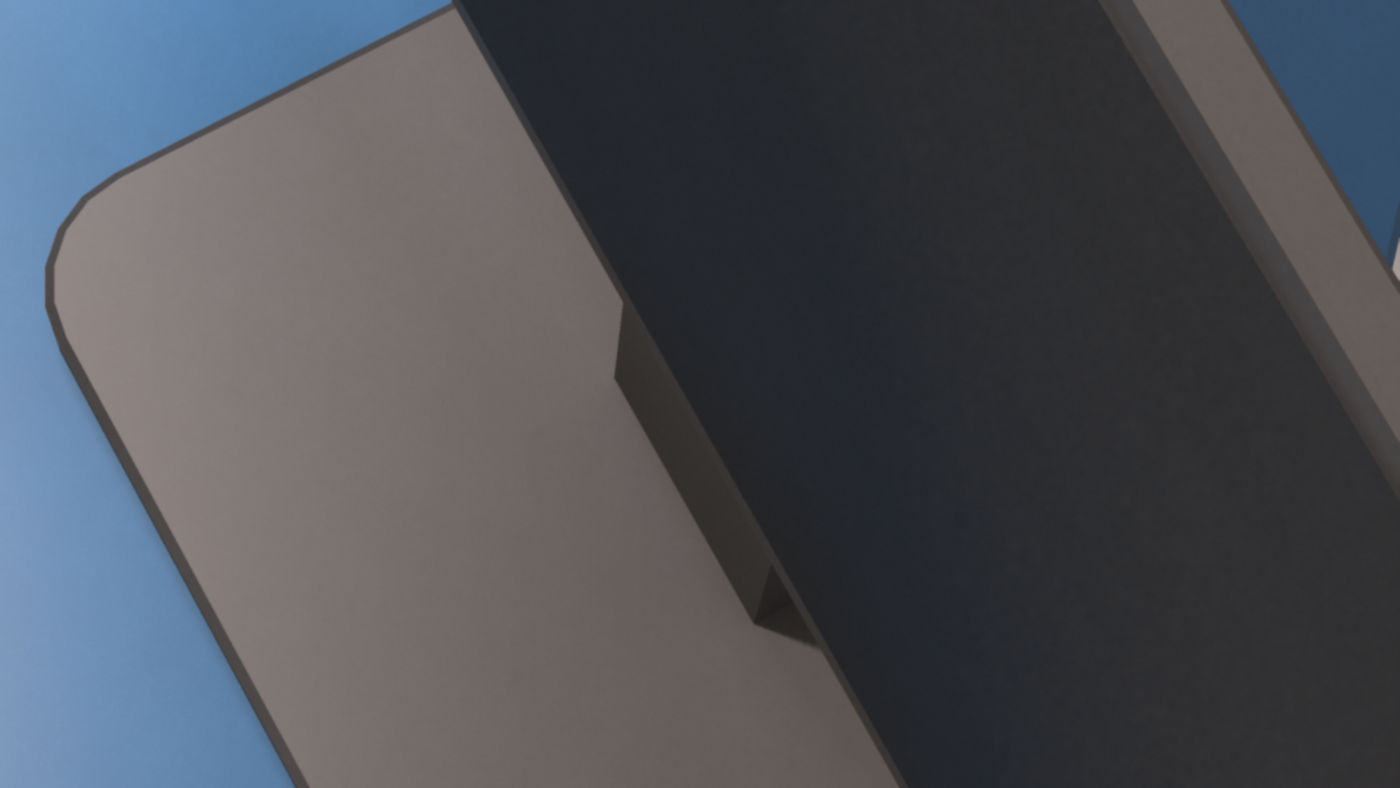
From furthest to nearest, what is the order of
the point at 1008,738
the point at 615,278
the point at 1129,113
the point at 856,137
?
the point at 615,278, the point at 1008,738, the point at 856,137, the point at 1129,113

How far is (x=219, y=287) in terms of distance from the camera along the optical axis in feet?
2.948

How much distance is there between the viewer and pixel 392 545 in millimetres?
887

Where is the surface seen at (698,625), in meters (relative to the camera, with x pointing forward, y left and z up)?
(0.886, 0.000, -0.044)

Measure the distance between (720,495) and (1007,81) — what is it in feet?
1.194

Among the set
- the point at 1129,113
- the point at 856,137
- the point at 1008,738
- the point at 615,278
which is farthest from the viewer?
the point at 615,278

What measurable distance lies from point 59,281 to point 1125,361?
430 millimetres

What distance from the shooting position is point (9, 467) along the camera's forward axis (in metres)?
0.898

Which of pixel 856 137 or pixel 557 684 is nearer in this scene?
pixel 856 137

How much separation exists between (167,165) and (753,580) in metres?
0.144

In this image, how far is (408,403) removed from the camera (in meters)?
0.895

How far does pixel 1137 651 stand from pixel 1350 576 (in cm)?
10.1

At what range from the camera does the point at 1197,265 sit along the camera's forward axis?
45.9cm

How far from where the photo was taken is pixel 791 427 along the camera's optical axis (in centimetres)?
69.8

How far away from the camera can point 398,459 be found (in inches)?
35.10

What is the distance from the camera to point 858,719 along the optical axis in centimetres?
88.3

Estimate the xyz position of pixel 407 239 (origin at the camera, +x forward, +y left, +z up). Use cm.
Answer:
(90.3, 5.7, 3.0)

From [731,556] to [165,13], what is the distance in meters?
0.162

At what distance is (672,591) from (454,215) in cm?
8.5

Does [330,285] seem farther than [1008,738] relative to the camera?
Yes

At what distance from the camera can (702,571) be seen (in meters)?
0.889

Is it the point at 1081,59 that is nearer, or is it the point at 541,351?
the point at 1081,59

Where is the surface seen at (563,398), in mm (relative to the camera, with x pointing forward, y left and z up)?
(896, 26, -1)
